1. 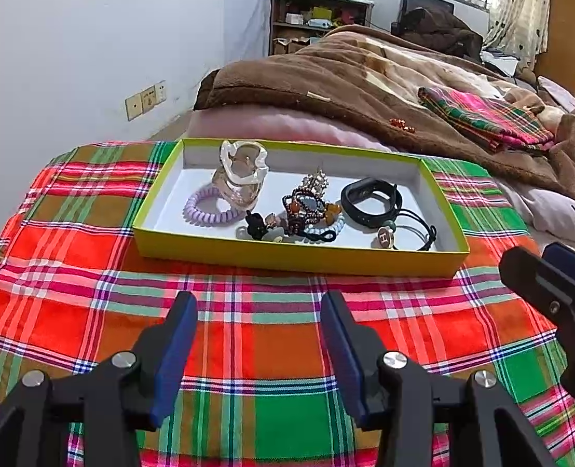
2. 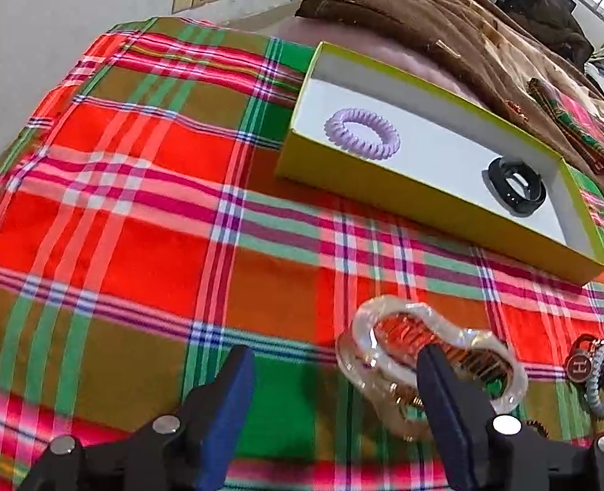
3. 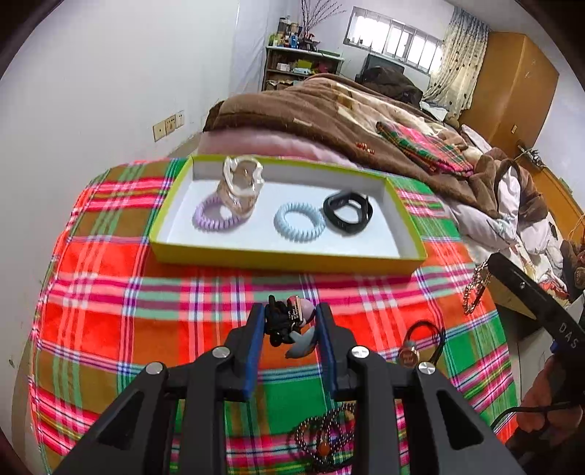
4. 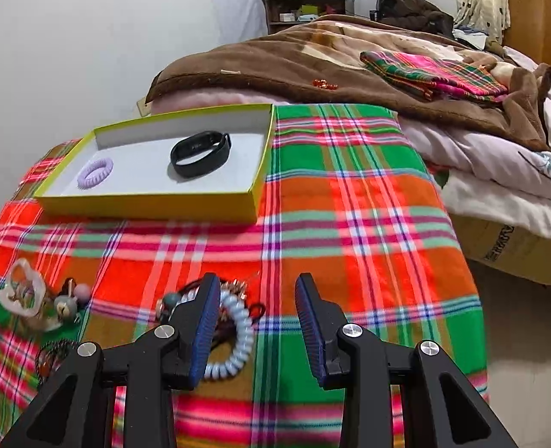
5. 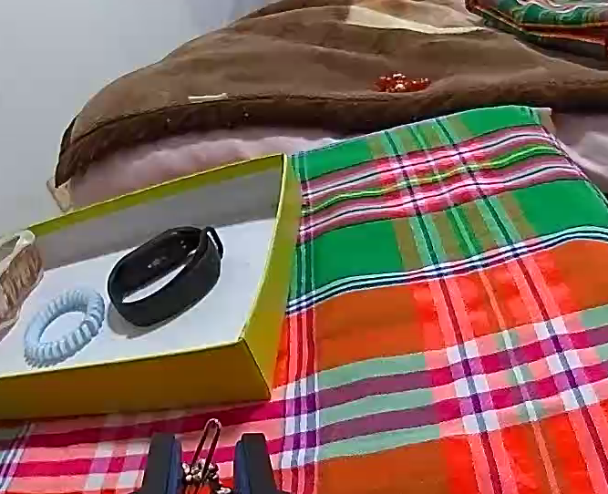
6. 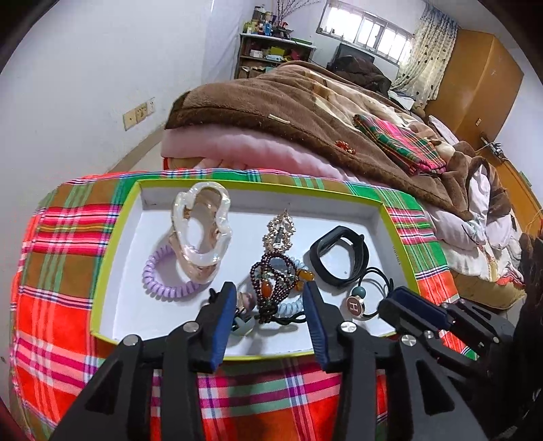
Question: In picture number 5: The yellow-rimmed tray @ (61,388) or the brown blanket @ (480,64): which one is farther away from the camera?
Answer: It's the brown blanket.

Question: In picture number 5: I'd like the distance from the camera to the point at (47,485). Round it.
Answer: Its depth is about 20 centimeters.

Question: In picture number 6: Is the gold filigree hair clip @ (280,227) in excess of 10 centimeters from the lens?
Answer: Yes.

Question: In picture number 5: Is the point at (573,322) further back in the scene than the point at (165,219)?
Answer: No.

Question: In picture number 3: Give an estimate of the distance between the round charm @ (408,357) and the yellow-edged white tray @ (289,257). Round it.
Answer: It's about 14 centimeters.

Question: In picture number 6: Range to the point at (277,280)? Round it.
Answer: The point at (277,280) sits about 16 centimeters away.

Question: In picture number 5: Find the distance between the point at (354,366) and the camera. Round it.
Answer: Approximately 22 centimeters.

